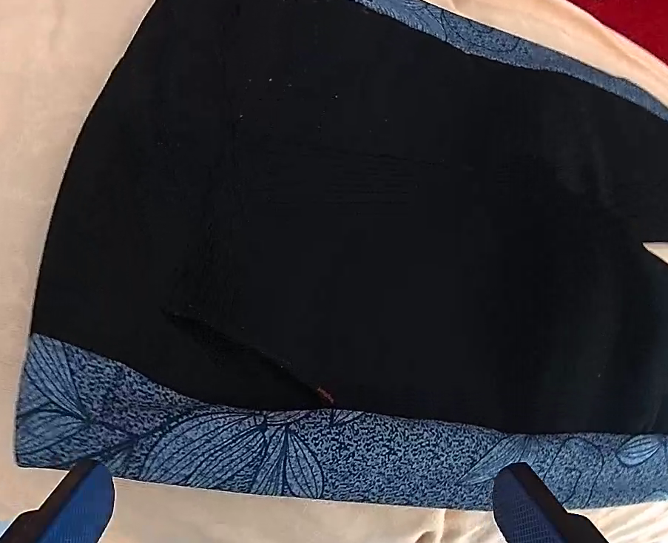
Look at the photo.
<question>does point <308, 89> exceed 500 mm in distance from the camera
True or false?</question>
<answer>false</answer>
<question>Give me the range from the camera to point <583, 284>. A rough figure will do. Answer in a sentence.</question>
<answer>The estimated depth of point <583, 284> from the camera is 234 mm.</answer>
<question>Please tell me the depth of point <420, 269> as seen from the camera. A rough figure will do. Answer in a sentence.</question>
<answer>The photo places point <420, 269> at a depth of 214 mm.</answer>
<question>Depth reading at point <229, 47>? A rough figure will do. Answer in a sentence.</question>
<answer>By my estimate, point <229, 47> is 228 mm from the camera.</answer>
